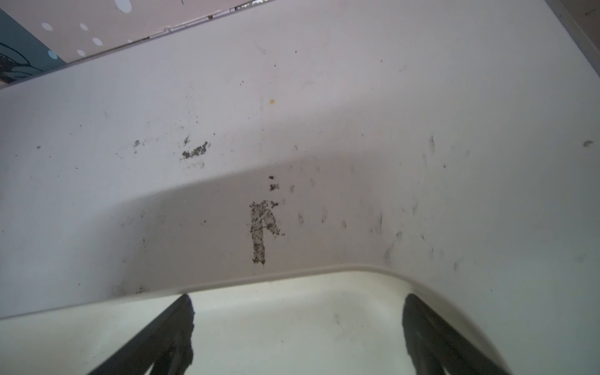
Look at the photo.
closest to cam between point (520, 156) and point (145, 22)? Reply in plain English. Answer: Point (520, 156), it seems.
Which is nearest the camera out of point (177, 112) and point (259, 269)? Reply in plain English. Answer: Point (259, 269) is closest.
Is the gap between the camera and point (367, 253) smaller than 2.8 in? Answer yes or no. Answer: no
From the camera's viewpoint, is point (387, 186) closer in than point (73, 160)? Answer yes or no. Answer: yes
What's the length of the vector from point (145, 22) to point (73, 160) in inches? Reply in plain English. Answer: About 6.7 in apart.
